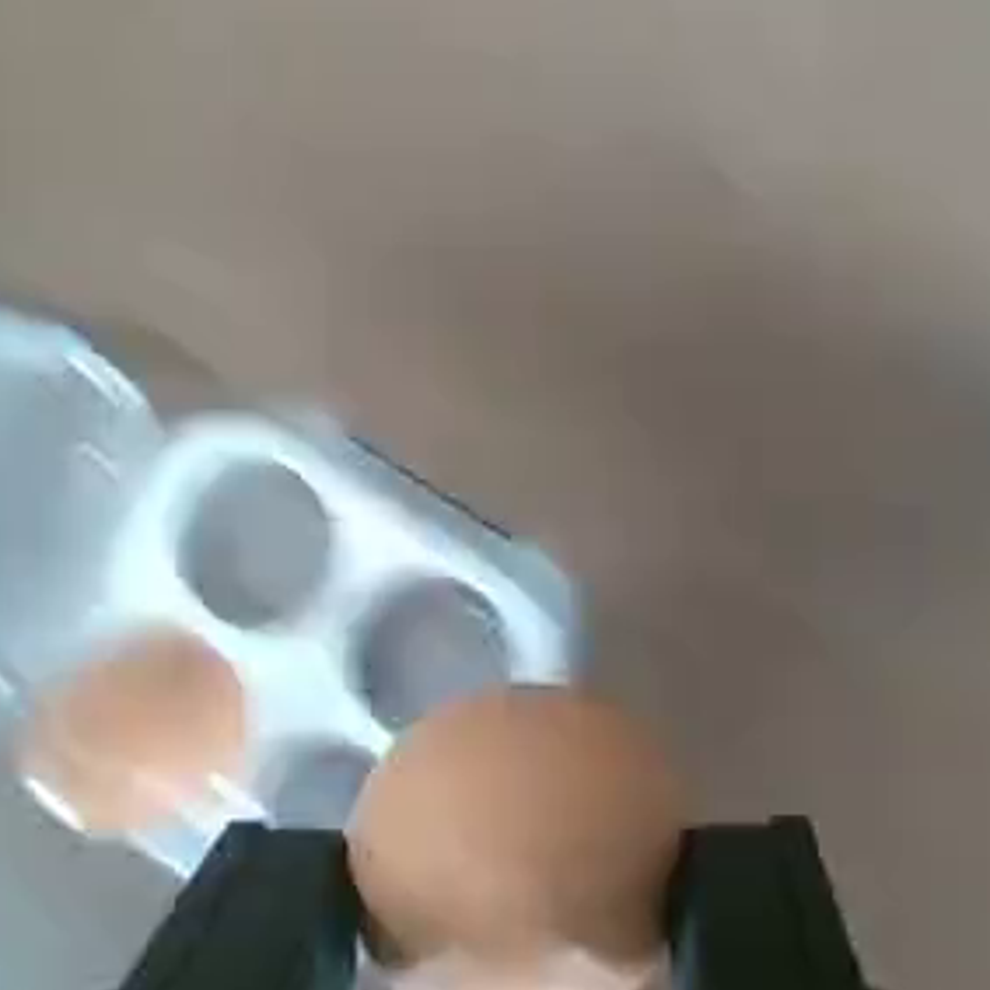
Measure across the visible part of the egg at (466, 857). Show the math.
Real size ≈ 3.1 cm
Opposite edges: (352, 841), (667, 887)
Apparent size = √((667 − 352)² + (887 − 841)²) = 318 px
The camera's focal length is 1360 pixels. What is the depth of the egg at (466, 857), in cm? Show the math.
Distance = focal length × real size ÷ apparent size = 1360 × 3.1 ÷ 318 = 13.3 cm
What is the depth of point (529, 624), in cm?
28.8
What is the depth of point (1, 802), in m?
0.356
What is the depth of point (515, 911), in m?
0.124
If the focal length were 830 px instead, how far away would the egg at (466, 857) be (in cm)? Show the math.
Distance = focal length × real size ÷ apparent size = 830 × 3.1 ÷ 318 = 8.1 cm
